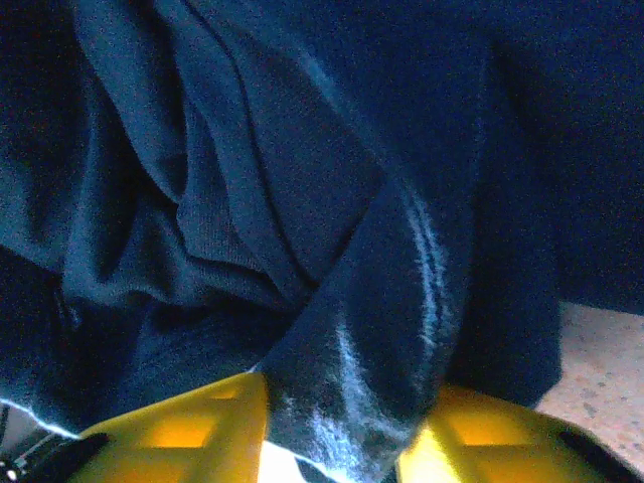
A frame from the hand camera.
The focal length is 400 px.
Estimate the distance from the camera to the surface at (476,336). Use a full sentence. In camera coordinates, the surface at (476,336) has a depth of 73mm.
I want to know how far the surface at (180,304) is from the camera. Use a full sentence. The camera's distance to the surface at (180,304) comes out to 104mm.
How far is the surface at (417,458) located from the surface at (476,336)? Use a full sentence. The distance separating the surface at (417,458) and the surface at (476,336) is roughly 26mm.
